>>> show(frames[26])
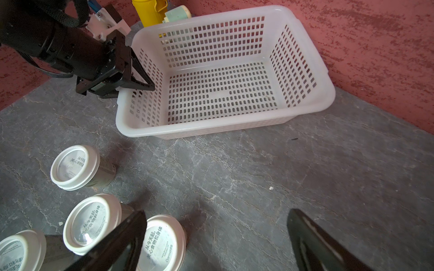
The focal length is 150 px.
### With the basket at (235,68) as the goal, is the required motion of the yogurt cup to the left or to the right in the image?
right

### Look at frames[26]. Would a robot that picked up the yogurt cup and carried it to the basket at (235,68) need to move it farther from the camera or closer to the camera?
farther

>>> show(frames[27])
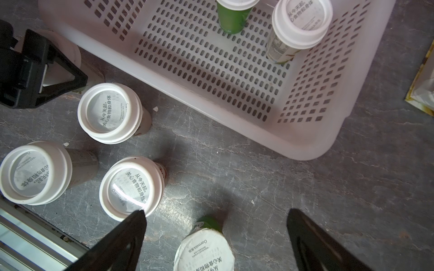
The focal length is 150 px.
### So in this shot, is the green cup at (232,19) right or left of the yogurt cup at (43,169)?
right

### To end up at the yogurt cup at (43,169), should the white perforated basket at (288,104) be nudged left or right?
left

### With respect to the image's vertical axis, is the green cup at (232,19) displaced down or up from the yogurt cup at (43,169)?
up

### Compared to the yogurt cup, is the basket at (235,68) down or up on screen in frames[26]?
up

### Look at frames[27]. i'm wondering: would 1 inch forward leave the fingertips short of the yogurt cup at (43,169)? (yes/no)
yes

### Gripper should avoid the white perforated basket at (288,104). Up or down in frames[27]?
down

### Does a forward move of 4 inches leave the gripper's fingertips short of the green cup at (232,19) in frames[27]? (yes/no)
yes

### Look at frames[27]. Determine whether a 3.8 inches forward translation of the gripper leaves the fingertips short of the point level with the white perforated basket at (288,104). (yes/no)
yes

